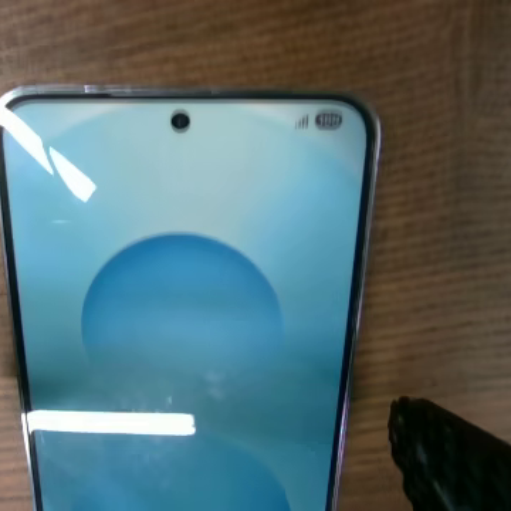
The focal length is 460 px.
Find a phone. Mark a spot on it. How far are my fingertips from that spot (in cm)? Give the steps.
Where the fingertips would meet: at (191, 419), depth ≈ 9.5 cm
Phone: at (186, 193), depth ≈ 9.0 cm
Ahead = object depth - fingertip depth = 9.0 - 9.5 = -0.5 cm
Right of the fingertips ≈ -0.1 cm
Down from the fingertips ≈ -4.6 cm
Distance = √(ahead² + right² + down²) = √((-0.5)² + (-0.1)² + (-4.6)²) = 4.6 cm
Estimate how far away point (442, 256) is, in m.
0.10
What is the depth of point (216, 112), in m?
0.09
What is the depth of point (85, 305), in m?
0.10
